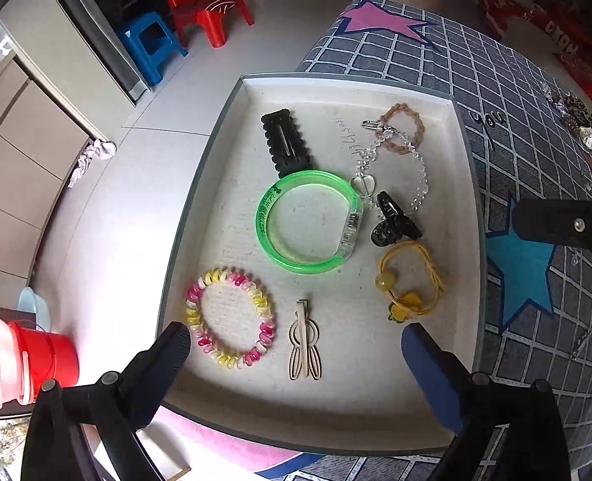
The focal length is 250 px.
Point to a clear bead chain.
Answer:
(421, 175)

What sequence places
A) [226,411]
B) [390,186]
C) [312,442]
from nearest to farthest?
[312,442], [226,411], [390,186]

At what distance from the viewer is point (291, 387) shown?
0.155 meters

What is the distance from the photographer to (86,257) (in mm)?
855

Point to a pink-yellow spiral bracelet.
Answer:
[194, 299]

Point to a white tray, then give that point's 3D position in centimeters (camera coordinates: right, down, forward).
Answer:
(464, 258), at (12.8, 1.2, 16.3)

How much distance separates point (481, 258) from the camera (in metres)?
0.140

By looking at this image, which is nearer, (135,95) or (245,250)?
(245,250)

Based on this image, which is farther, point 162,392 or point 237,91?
point 237,91

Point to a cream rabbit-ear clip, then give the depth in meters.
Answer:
[304, 349], 0.161 meters

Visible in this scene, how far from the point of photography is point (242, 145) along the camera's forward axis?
8.72 inches

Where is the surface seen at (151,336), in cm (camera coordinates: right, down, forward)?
(-50.6, 33.2, 74.0)

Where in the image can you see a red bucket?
[41, 361]

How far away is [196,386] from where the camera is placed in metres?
0.159

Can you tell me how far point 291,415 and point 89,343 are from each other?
1.094 meters

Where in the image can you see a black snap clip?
(286, 142)

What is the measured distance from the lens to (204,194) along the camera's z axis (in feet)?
0.620

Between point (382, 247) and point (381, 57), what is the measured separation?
0.855 feet

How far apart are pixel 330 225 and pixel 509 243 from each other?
0.556ft

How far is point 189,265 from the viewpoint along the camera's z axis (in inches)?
7.01

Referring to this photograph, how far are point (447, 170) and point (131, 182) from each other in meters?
1.155

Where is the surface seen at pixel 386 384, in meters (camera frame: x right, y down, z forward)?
(0.063, 0.099, 0.149)

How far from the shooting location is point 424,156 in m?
0.198
